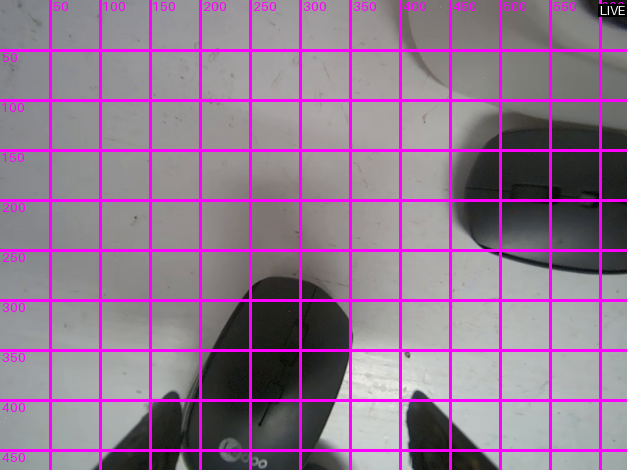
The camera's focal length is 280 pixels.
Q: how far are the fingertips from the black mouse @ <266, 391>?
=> 0.8 inches
